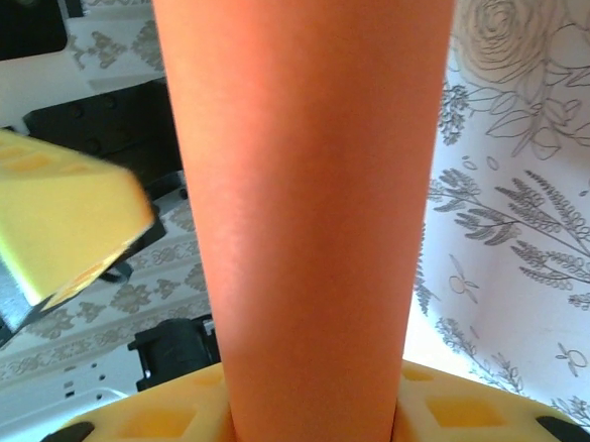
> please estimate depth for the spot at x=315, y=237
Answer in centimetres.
~5 centimetres
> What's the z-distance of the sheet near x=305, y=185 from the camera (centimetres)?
~4 centimetres
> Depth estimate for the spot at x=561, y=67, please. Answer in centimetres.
~11 centimetres
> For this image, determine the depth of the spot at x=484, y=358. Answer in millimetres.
~165 millimetres
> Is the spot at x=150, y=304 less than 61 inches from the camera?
Yes
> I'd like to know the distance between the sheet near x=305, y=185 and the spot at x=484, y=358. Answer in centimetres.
~16 centimetres
